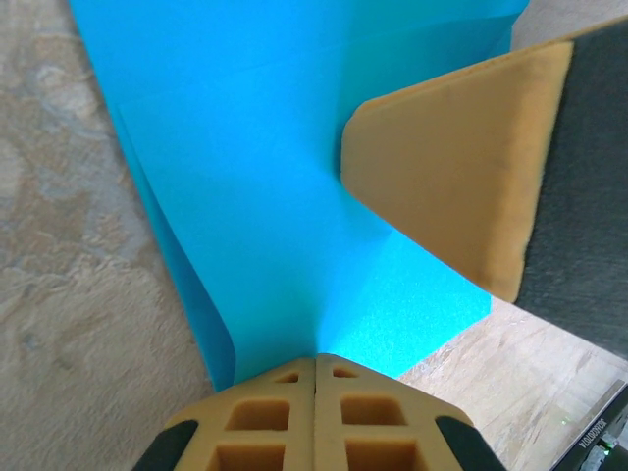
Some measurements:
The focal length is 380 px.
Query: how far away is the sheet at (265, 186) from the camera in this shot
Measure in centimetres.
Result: about 7.2 cm
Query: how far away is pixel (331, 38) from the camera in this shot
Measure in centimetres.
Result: about 7.0 cm
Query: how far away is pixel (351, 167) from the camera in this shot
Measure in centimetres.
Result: about 7.7 cm
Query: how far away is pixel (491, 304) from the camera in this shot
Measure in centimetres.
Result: about 14.2 cm
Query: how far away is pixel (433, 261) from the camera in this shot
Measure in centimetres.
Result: about 10.9 cm
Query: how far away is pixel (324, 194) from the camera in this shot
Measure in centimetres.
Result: about 8.0 cm
